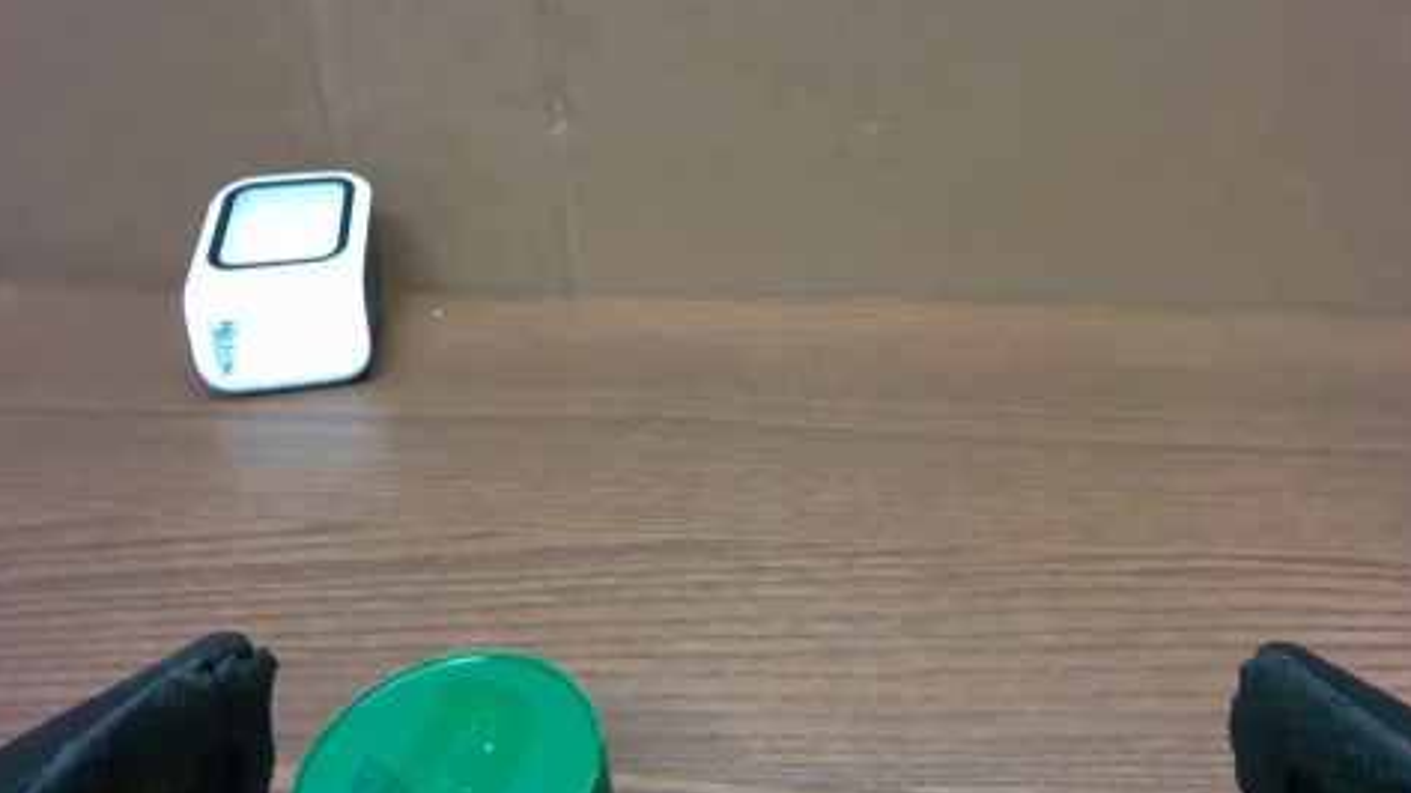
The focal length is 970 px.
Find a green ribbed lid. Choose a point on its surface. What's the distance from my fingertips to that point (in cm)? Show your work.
Where the fingertips would meet: pixel (771, 687), depth ≈ 9.5 cm
Green ribbed lid: pixel (454, 773), depth ≈ 20.6 cm
Forward = object depth - fingertip depth = 20.6 - 9.5 = 11.1 cm
Right of the fingertips ≈ -6.8 cm
Down from the fingertips ≈ 6.0 cm
Total distance = √(forward² + right² + down²) = √(11.1² + (-6.8)² + 6.0²) = 14.3 cm
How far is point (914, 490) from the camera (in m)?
0.441
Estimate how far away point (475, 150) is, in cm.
61.4
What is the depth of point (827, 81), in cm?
57.5
